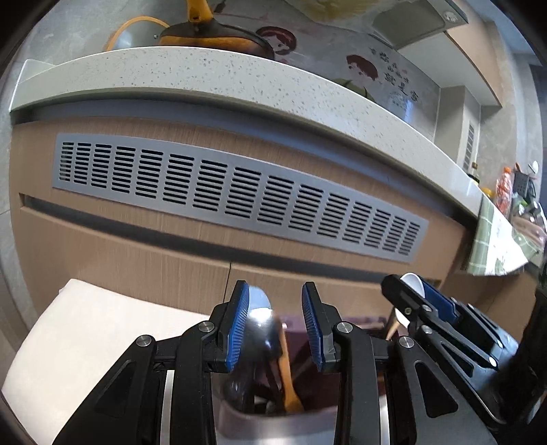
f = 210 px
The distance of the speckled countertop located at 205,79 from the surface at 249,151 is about 0.09 metres.
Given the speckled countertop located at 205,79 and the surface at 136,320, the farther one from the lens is the surface at 136,320.
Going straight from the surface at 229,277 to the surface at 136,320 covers 0.15 metres.
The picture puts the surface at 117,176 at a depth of 0.19 metres.
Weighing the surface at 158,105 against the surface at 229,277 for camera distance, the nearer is the surface at 158,105.
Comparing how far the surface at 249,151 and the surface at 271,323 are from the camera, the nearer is the surface at 271,323.
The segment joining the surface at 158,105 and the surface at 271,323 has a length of 0.24 metres.
